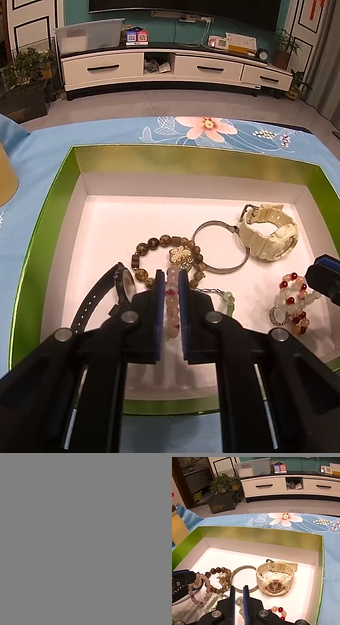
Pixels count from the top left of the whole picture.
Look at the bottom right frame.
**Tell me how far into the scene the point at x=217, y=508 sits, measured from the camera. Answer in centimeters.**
172.0 centimeters

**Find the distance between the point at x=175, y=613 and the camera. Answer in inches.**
6.8 inches

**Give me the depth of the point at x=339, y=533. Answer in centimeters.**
28.7 centimeters

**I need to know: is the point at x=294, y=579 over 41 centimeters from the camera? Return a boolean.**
false

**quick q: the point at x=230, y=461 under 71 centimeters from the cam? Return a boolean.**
false

